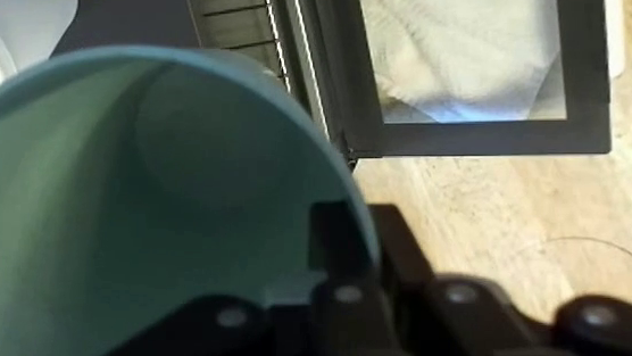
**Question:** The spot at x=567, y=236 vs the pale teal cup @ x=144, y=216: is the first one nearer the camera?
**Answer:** No

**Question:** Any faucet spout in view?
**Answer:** No

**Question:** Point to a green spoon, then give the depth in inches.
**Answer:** No green spoon in view

